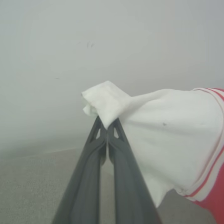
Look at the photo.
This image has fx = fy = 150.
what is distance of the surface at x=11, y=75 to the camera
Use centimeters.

43.6

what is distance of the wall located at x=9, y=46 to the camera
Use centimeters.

38.8

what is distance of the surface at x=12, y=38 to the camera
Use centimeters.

37.7

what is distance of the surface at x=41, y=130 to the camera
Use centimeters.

57.9

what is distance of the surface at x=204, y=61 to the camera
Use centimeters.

48.1

